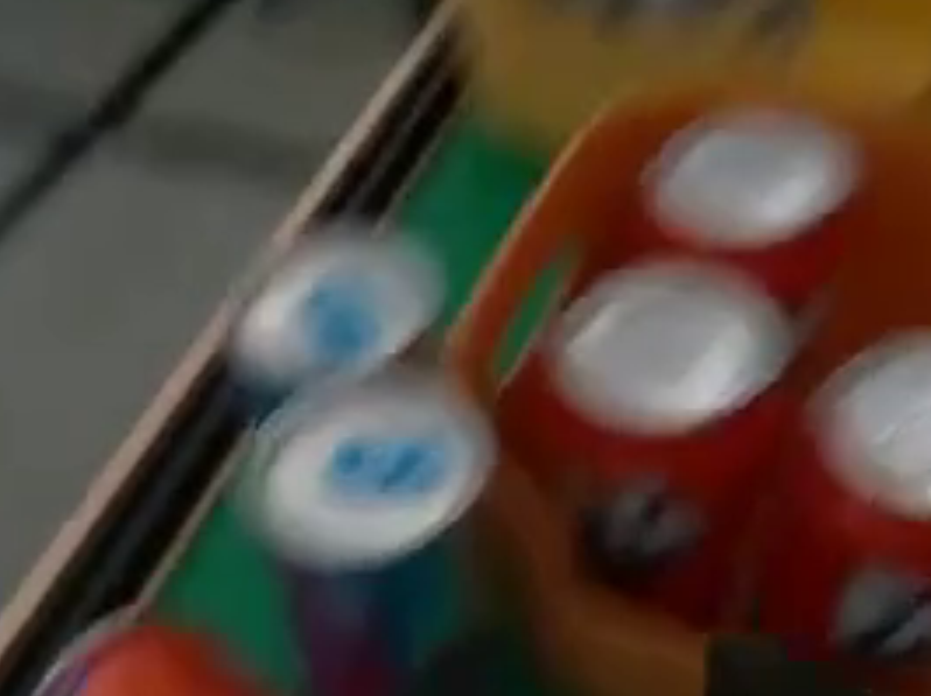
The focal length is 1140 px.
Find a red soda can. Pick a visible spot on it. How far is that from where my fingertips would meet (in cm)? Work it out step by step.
Where the fingertips would meet: at (592, 688), depth ≈ 11.0 cm
Red soda can: at (645, 403), depth ≈ 27.6 cm
Forward = object depth - fingertip depth = 27.6 - 11.0 = 16.6 cm
Right of the fingertips ≈ 2.8 cm
Down from the fingertips ≈ -4.0 cm
Distance = √(forward² + right² + down²) = √(16.6² + 2.8² + (-4.0)²) = 17.3 cm
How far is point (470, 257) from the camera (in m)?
0.49
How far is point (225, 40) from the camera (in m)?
2.14
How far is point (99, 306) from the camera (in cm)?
169.1
